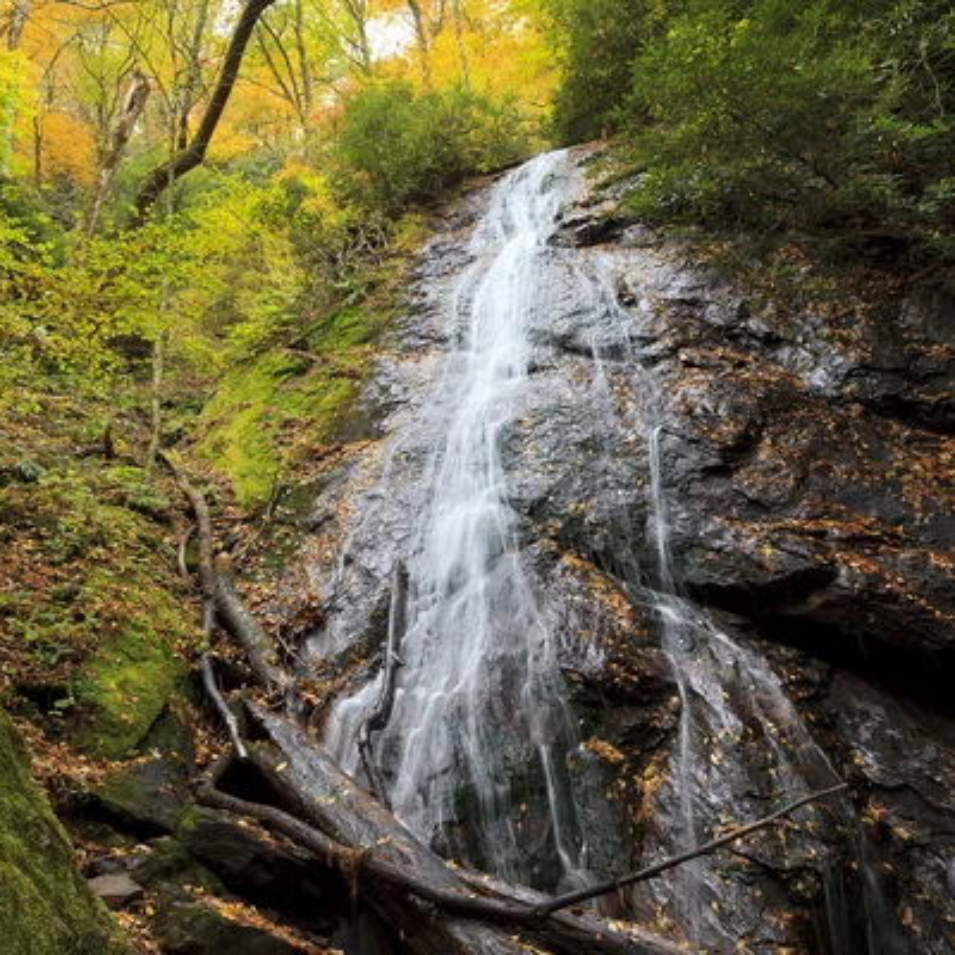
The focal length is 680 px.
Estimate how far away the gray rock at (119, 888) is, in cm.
328.1
